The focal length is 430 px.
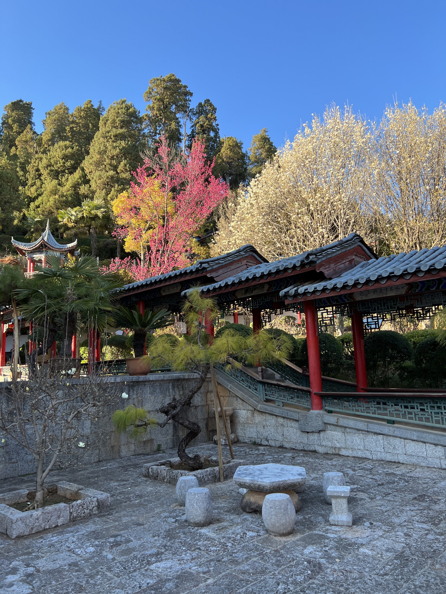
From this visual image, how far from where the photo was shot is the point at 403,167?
1723cm

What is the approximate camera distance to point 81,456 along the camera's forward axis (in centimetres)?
772

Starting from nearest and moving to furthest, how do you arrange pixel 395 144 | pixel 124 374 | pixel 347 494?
pixel 347 494, pixel 124 374, pixel 395 144

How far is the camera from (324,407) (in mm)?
8766

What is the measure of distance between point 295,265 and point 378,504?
5.01 metres

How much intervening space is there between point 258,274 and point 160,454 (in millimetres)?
4449

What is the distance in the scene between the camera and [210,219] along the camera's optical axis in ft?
90.7

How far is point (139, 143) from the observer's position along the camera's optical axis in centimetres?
3453

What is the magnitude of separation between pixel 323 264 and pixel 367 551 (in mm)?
6256

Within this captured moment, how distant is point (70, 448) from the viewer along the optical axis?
589 centimetres

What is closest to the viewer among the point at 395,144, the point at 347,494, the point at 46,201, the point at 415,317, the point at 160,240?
the point at 347,494

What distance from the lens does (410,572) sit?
11.7 feet

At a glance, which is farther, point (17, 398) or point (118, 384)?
point (118, 384)

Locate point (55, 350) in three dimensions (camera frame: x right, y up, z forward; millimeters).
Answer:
(-5525, -1773, 14133)

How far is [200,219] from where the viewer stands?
76.9ft

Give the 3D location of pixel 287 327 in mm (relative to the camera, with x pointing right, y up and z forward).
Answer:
(3243, -1552, 21594)

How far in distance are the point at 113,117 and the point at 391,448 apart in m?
34.1

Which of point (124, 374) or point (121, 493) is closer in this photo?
point (121, 493)

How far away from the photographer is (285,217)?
66.1 ft

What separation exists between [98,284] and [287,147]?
1428 cm

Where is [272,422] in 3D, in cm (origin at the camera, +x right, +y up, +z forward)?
(109, -277, 948)

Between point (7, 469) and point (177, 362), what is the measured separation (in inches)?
137
